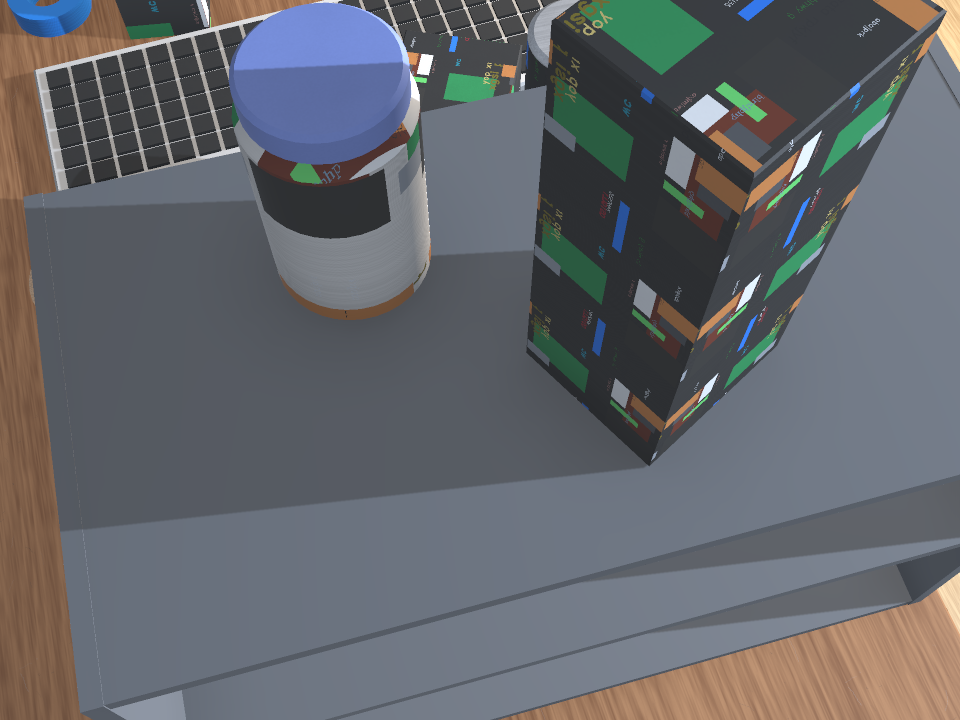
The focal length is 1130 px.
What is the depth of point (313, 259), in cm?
41.9
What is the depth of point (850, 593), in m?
0.686
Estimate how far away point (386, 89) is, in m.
0.366
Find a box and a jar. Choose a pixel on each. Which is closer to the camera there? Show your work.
Box: pixel (699, 187), depth ~ 28.7 cm
Jar: pixel (334, 156), depth ~ 36.6 cm
Depths: 28.7 < 36.6
Closer to the camera: box
